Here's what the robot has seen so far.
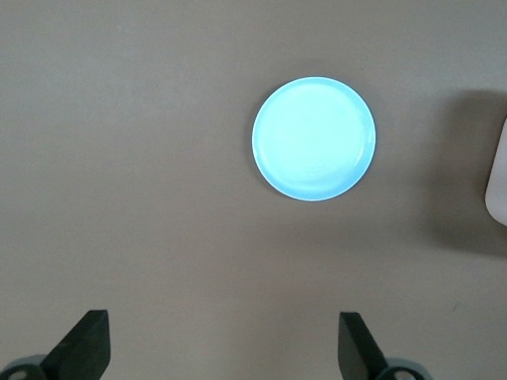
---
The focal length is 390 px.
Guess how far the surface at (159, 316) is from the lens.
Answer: 25.6 inches.
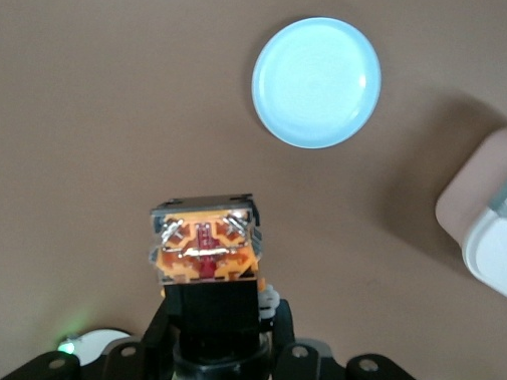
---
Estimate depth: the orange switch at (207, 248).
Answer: 5.0 inches.
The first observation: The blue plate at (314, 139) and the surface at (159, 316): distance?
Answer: 15.3 inches.
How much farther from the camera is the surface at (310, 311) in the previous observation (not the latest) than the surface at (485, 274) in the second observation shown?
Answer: 4.5 inches.
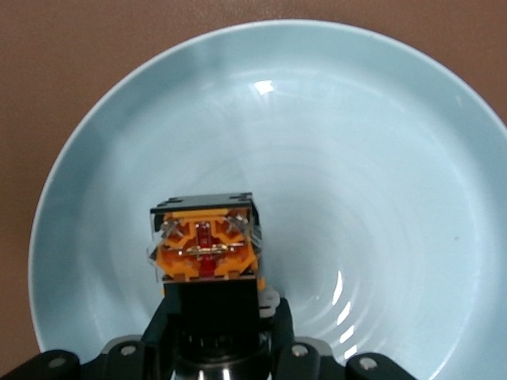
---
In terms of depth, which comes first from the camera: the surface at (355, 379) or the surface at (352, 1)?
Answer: The surface at (355, 379).
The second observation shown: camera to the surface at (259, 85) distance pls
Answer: 22.3 inches.
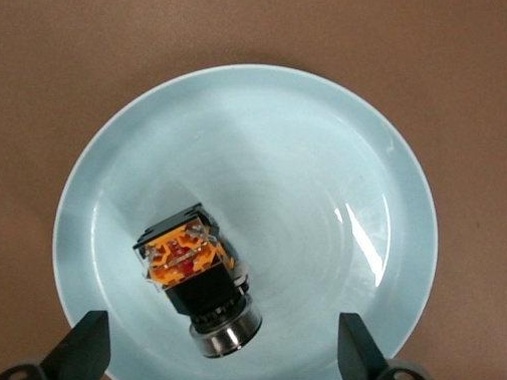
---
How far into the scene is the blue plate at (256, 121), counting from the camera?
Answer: 7.5 inches.
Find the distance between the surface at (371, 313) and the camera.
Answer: 8.4 inches.
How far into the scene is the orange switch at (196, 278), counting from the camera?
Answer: 7.0 inches.
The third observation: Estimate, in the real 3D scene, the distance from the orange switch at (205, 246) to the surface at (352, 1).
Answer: 4.1 inches.
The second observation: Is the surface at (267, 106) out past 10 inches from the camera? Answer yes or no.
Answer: Yes.
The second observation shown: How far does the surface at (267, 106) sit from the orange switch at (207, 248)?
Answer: 18.8 inches.
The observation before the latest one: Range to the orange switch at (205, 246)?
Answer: 5.0 inches.
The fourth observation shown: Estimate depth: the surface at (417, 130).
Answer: 7.9 inches.
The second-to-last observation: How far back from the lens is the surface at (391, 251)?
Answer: 6.1 inches.
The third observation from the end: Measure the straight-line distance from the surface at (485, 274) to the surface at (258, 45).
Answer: 17.7 inches.
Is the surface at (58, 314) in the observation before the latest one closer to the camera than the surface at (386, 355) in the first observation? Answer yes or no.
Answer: Yes.
